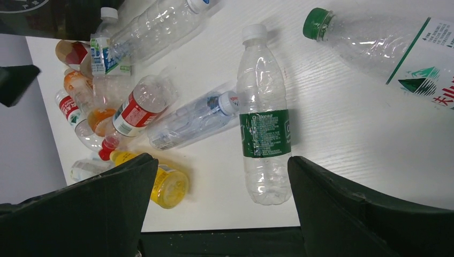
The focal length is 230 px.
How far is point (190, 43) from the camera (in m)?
0.40
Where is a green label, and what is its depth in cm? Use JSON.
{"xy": [265, 126], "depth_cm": 27.6}
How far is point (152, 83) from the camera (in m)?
0.40
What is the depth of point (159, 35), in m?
0.40
